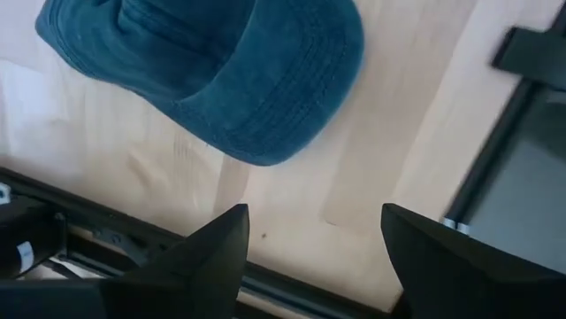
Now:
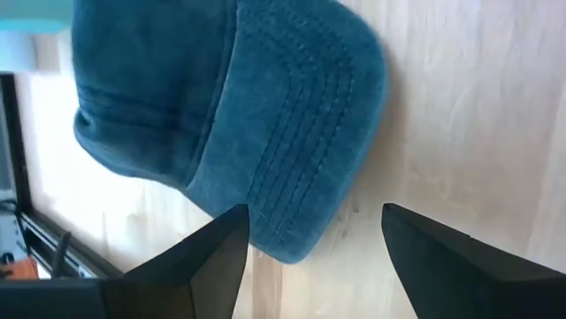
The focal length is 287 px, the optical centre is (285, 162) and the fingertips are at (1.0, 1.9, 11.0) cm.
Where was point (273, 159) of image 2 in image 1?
[283, 90]
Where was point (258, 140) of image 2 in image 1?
[273, 75]
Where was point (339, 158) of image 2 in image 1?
[331, 98]
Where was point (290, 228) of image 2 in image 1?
[284, 139]
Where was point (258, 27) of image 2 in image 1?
out of view
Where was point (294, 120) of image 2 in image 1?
[305, 65]
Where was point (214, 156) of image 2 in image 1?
[228, 80]
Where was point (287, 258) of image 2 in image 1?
[267, 161]
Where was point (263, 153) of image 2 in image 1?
[275, 85]
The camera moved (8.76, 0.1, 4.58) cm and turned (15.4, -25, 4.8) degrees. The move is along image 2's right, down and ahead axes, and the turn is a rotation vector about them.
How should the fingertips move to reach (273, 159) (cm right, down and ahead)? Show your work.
In image 1: (283, 90)
Lens distortion: small
Corrected for the turn = (283, 90) rotated by (-15.4, 25, -4.8) degrees = (412, 162)
Parallax in x = 412 − 273 = 139 px
Pixels from centre = 412 − 285 = 127 px
Depth = (focal length × move right − pixels from centre × move ahead) ÷ parallax = (287 × 8.76 − 127 × 4.58) ÷ 139 = (2514.12 − 581.66) ÷ 139 = 1932.46 ÷ 139 = 13.9 cm
Right of the camera = (x − centre x) × depth ÷ focal length = (273 − 285) × 13.9 ÷ 287 = -0.6 cm
Down from the camera = (y − centre y) × depth ÷ focal length = (159 − 162) × 13.9 ÷ 287 = -0.1 cm
Offset = (right, down, depth) − fingertips = (-0.6, -0.1, 13.9) − (1.0, 1.9, 11.0) = (-1.6, -2.0, 2.9) cm
If I closed now, would that point be between the fingertips? no
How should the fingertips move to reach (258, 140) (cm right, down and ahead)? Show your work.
In image 1: (273, 75)
Lens distortion: small
Corrected for the turn = (273, 75) rotated by (-15.4, 25, -4.8) degrees = (398, 148)
Parallax in x = 398 − 258 = 140 px
Pixels from centre = 398 − 285 = 113 px
Depth = (focal length × move right − pixels from centre × move ahead) ÷ parallax = (287 × 8.76 − 113 × 4.58) ÷ 140 = (2514.12 − 517.54) ÷ 140 = 1996.58 ÷ 140 = 14.3 cm
Right of the camera = (x − centre x) × depth ÷ focal length = (258 − 285) × 14.3 ÷ 287 = -1.3 cm
Down from the camera = (y − centre y) × depth ÷ focal length = (140 − 162) × 14.3 ÷ 287 = -1.1 cm
Offset = (right, down, depth) − fingertips = (-1.3, -1.1, 14.3) − (1.0, 1.9, 11.0) = (-2.3, -3.0, 3.3) cm
If I closed now, would that point be between the fingertips? no
